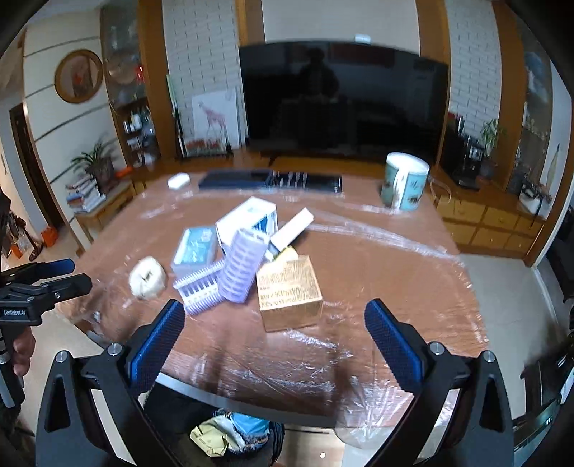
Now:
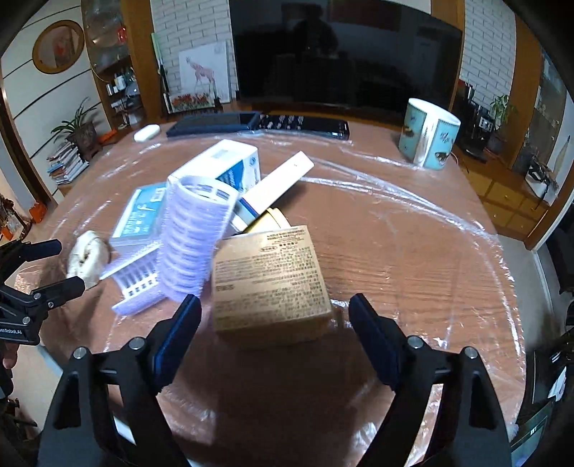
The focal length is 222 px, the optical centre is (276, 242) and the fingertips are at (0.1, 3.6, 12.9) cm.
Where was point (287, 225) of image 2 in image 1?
[297, 256]
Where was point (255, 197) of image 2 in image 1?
[277, 240]
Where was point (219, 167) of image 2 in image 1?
[253, 219]
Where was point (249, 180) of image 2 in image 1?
[270, 227]
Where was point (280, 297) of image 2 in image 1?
[295, 292]
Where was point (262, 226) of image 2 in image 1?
[282, 257]
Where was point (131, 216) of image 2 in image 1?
[187, 249]
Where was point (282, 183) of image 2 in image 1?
[294, 231]
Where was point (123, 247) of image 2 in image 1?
[183, 270]
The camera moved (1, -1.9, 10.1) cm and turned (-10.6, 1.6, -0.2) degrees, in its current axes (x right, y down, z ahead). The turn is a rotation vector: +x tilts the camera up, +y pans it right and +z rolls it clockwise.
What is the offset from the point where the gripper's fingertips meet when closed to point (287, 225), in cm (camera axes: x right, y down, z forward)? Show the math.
Match in image 1: (297, 256)
Lens distortion: small
With the camera's turn undone = (297, 256) rotated by (10.6, -1.6, 0.2) degrees = (291, 215)
Parallax in y = 215 - 225 = -10 px
Pixels from centre = 215 - 242 = -27 px
Depth = (focal length × move down - pixels from centre × move ahead) / parallax = (222 × (-1.9) - (-27) × 10.1) / (-10) = (-421.8 - (-272.7)) / (-10) = -149.1 / (-10) = 14.9 cm
Right of the camera = (x - centre x) × depth / focal length = (287 - 276) × 14.9 / 222 = 0.7 cm
Down from the camera = (y - centre y) × depth / focal length = (225 - 242) × 14.9 / 222 = -1.1 cm
Offset = (right, down, depth) - fingertips = (0.7, -1.1, 14.9) - (0.1, 3.6, 12.9) = (0.6, -4.7, 2.0) cm
Between the fingers? no
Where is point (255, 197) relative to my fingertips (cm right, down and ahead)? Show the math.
Match in image 1: (277, 240)
Lens distortion: too large to triangulate
Depth ≈ 15.4 cm
Right of the camera = (x - centre x) × depth / focal length = (255 - 276) × 15.4 / 222 = -1.5 cm
Down from the camera = (y - centre y) × depth / focal length = (197 - 242) × 15.4 / 222 = -3.1 cm
Offset = (right, down, depth) - fingertips = (-1.5, -3.1, 15.4) - (0.1, 3.6, 12.9) = (-1.6, -6.7, 2.5) cm
Between the fingers? no
